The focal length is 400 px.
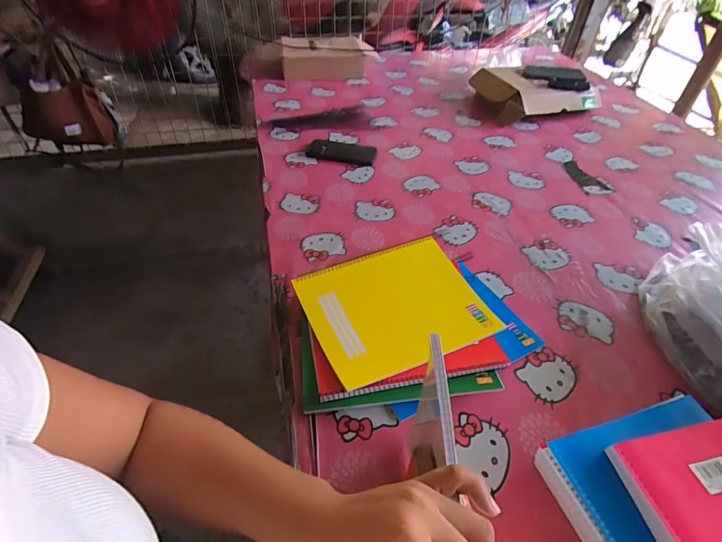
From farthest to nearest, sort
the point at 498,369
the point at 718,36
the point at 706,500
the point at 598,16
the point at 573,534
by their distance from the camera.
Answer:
the point at 598,16
the point at 718,36
the point at 498,369
the point at 573,534
the point at 706,500

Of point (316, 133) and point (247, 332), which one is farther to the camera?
point (247, 332)

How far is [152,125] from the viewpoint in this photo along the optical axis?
1711 mm

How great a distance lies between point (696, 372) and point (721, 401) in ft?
0.138

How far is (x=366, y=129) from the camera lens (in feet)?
3.547

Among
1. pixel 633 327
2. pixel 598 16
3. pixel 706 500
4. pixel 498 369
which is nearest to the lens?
pixel 706 500

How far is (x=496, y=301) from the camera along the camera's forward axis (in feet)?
2.118

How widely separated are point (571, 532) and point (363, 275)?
1.313 ft

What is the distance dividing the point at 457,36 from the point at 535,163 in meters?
1.853

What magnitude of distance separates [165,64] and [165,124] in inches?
14.75

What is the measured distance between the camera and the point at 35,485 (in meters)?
0.180

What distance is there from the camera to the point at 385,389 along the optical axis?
0.501 metres

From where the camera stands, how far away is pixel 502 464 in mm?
467

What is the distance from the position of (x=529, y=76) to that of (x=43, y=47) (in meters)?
1.507

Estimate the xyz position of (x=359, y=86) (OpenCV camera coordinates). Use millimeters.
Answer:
(-6, -616, 1335)

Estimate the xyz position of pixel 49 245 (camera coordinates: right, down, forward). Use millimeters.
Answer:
(-1351, -111, 1741)

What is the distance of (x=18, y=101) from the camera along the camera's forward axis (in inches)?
53.06

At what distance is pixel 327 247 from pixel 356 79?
838mm

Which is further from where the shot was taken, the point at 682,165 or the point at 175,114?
the point at 175,114

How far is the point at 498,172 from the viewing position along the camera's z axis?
941mm

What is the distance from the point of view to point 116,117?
5.009ft

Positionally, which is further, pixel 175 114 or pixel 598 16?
pixel 175 114

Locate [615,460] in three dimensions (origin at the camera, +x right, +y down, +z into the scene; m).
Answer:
(0.250, 0.186, 0.393)
